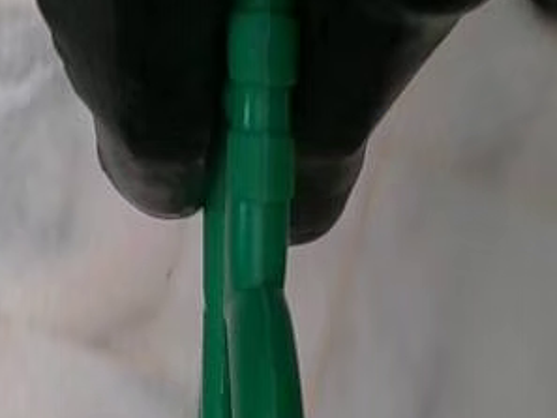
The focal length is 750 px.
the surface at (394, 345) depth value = 63.7 cm
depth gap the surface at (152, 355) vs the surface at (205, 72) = 54.5 cm
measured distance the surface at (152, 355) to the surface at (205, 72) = 57.0 cm
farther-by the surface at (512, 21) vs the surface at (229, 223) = 58.5 cm
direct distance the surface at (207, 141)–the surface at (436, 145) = 58.7 cm
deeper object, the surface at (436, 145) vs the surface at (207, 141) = the surface at (436, 145)
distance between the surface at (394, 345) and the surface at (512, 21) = 28.8 cm
